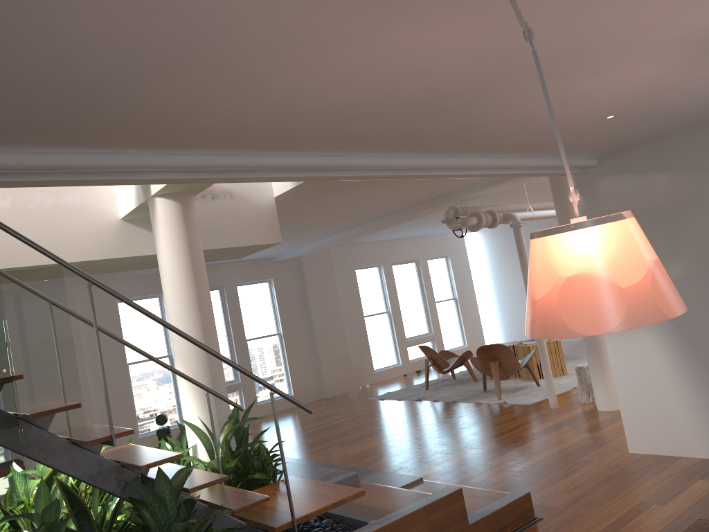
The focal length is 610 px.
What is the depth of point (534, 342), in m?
9.317
